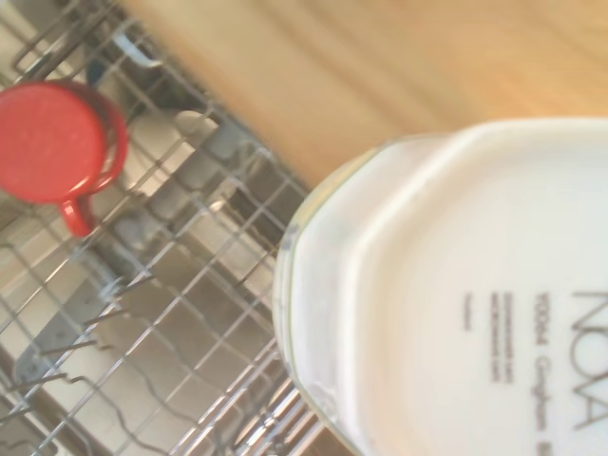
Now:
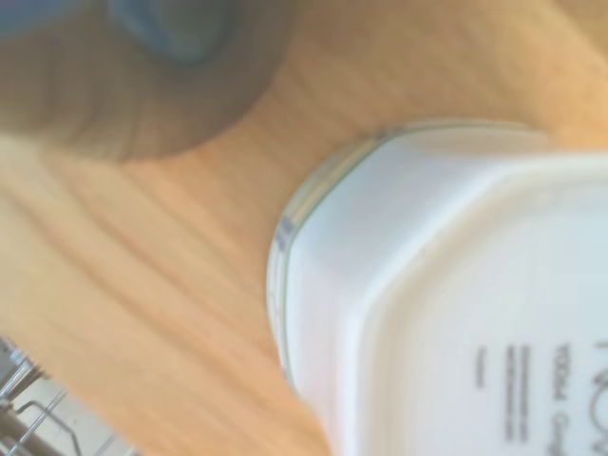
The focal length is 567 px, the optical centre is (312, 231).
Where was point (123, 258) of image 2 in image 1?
[305, 27]
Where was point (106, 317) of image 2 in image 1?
[292, 71]
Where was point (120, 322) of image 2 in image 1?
[302, 75]
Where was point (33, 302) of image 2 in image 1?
[238, 56]
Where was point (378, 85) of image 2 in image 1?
out of view
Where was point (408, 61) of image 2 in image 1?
out of view
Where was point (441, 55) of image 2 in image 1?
out of view
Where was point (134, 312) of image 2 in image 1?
[313, 68]
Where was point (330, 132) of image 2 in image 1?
out of view
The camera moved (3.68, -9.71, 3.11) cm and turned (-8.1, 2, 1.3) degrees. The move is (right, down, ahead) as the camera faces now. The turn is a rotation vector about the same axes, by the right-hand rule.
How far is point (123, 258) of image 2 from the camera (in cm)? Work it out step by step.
Match in image 1: (305, 27)
Lens distortion: small
With the camera's turn undone = (305, 27) rotated by (8.1, -2, -1.3) degrees = (278, -69)
Shift in y = -69 - 258 = -327 px
Pixels from centre = -69 - 231 = -300 px
Depth = (focal length * move down - pixels from centre * move ahead) / shift = (567 * (-9.71) - (-300) * 3.11) / (-327) = (-5505.57 - (-933)) / (-327) = -4572.57 / (-327) = 14.0 cm
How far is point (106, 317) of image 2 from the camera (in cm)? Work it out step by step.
Match in image 1: (292, 71)
Lens distortion: small
With the camera's turn undone = (292, 71) rotated by (8.1, -2, -1.3) degrees = (266, -19)
Shift in y = -19 - 317 = -336 px
Pixels from centre = -19 - 231 = -250 px
Depth = (focal length * move down - pixels from centre * move ahead) / shift = (567 * (-9.71) - (-250) * 3.11) / (-336) = (-5505.57 - (-777.5)) / (-336) = -4728.07 / (-336) = 14.1 cm
